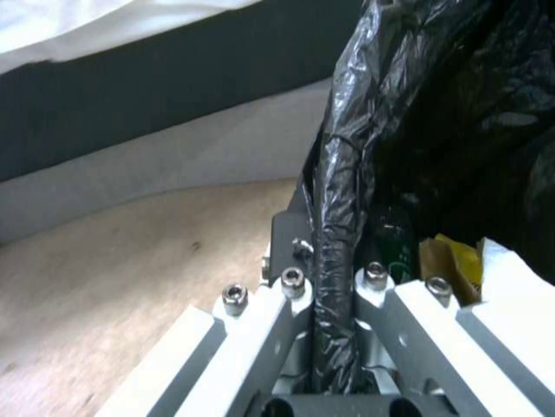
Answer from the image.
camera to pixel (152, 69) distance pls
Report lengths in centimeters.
Looks like 41.6 cm.
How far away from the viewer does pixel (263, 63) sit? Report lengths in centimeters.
The camera is 46.8 cm from pixel (263, 63).
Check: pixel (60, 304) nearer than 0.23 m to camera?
no
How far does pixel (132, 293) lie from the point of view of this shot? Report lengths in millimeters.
I'd say 515 mm.
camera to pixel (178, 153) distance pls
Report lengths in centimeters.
57.9 cm, roughly.
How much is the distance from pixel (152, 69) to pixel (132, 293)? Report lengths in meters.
About 0.299 m, straight-line.
